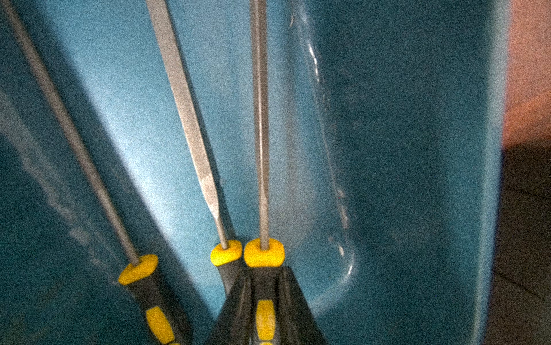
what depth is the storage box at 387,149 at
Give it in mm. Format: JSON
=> {"result_mm": 86}
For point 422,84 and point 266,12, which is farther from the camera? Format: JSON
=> {"result": "point 266,12"}
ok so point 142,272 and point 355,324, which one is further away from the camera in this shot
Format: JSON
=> {"result": "point 355,324"}
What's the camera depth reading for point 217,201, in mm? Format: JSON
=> {"result_mm": 103}
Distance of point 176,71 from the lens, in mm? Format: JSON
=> {"result_mm": 85}
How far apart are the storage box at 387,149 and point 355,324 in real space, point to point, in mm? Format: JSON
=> {"result_mm": 109}
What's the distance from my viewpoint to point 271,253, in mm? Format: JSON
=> {"result_mm": 87}
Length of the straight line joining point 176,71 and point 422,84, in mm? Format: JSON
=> {"result_mm": 95}
